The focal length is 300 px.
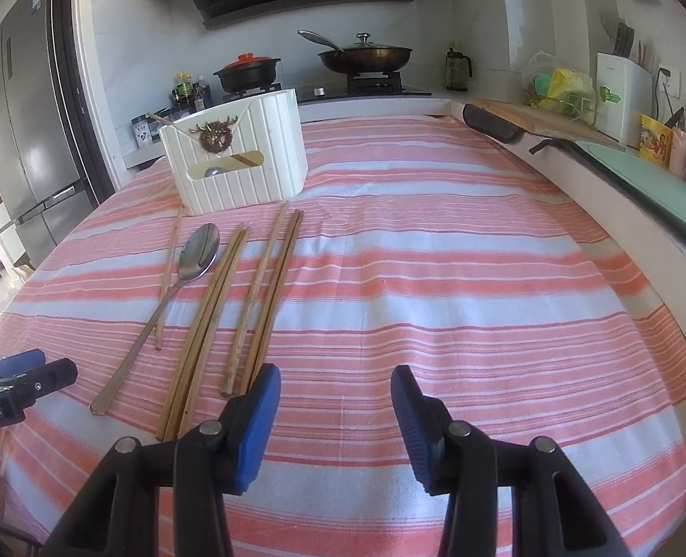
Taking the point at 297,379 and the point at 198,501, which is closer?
the point at 198,501

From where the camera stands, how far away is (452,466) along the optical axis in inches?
2.40

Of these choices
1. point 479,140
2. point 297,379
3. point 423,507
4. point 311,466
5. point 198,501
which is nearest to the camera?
point 198,501

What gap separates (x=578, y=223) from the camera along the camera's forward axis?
0.806 ft

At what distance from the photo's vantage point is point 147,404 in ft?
0.468

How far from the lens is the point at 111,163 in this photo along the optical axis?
697mm

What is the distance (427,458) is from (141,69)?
53.03 inches

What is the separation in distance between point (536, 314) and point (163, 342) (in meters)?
0.262

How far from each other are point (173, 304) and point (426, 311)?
0.637 feet

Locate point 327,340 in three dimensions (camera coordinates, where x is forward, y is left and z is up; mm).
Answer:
(176, 9, -37)

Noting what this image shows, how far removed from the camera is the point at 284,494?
10.4cm

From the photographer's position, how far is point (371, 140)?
504 mm

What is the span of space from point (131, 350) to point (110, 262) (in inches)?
7.36

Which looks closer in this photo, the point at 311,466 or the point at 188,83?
the point at 311,466

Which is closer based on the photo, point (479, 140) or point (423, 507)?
point (423, 507)

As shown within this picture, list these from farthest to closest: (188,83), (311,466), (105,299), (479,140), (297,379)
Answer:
(188,83)
(479,140)
(105,299)
(297,379)
(311,466)

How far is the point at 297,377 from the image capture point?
157 mm

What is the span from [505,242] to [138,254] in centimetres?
38.7

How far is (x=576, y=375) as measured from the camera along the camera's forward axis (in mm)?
129

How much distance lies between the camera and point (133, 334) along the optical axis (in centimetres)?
19.1

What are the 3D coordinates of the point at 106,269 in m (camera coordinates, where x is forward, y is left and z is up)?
(0.277, 0.285, 0.014)

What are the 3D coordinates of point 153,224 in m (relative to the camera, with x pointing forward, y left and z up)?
(0.347, 0.260, 0.077)

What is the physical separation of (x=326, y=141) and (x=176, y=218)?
0.322m
